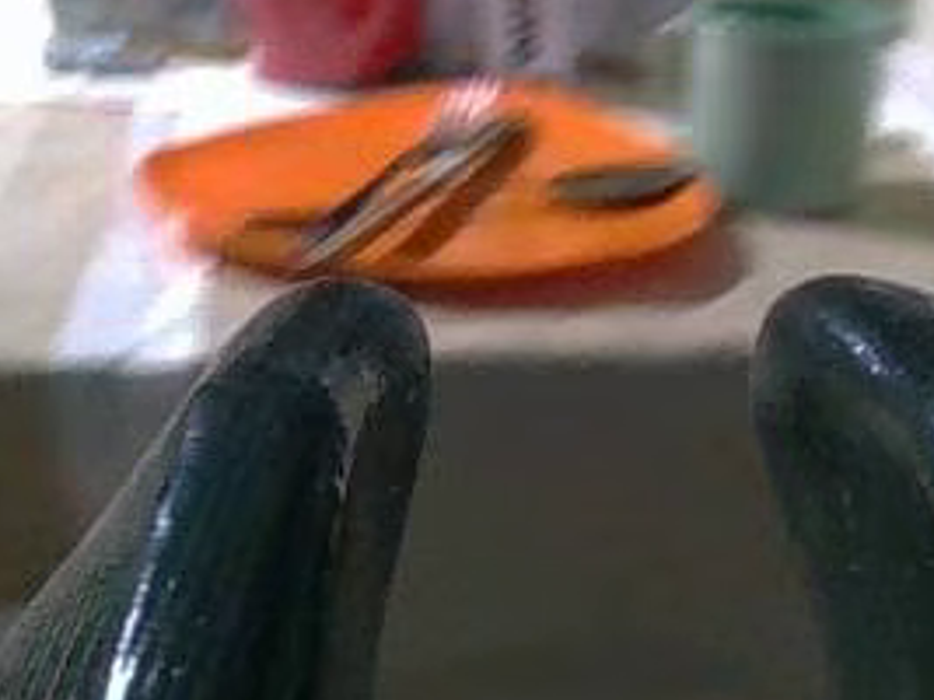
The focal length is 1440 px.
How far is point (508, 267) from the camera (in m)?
0.51
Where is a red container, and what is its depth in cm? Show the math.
Pixel: (341, 29)
Opposite edges: (236, 3), (425, 3)
Apparent size = 425 - 236 = 189 px
Actual size ≈ 10.3 cm
Depth = focal length · actual size / apparent size = 1440 · 10.3 / 189 = 78.5 cm
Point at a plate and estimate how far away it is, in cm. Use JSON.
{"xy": [323, 162], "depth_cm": 62.2}
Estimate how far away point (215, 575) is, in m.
0.06
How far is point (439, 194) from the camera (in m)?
0.59
